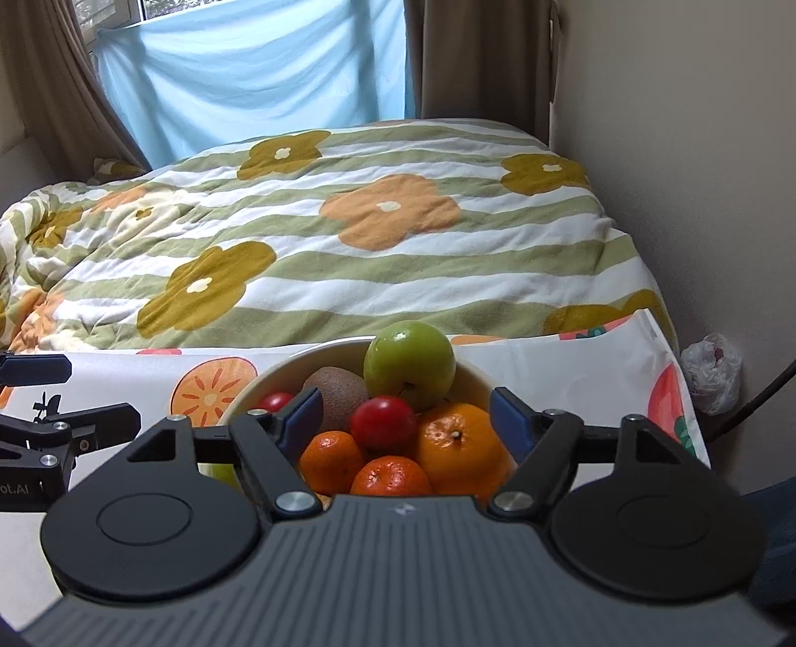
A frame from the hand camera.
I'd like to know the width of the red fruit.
Approximately 33 millimetres.
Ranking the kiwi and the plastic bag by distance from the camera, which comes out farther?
The plastic bag.
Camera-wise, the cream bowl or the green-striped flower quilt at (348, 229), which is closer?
The cream bowl.
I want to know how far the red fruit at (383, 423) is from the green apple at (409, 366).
Approximately 35 millimetres.
